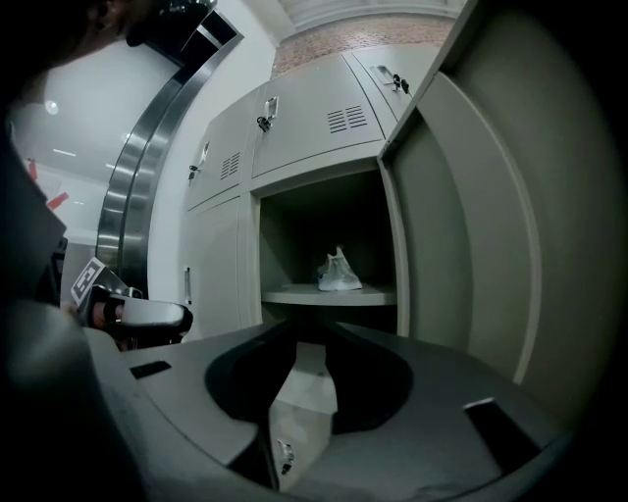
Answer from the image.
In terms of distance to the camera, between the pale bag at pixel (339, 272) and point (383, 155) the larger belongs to the pale bag at pixel (339, 272).
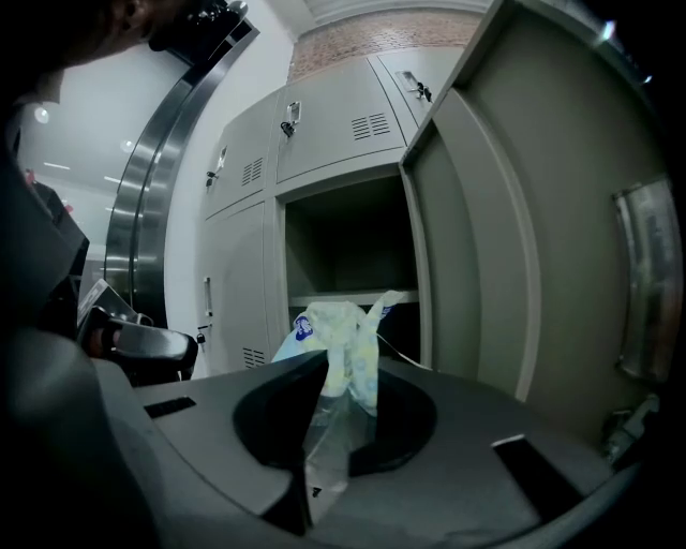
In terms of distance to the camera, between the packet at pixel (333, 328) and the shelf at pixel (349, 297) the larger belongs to the shelf.
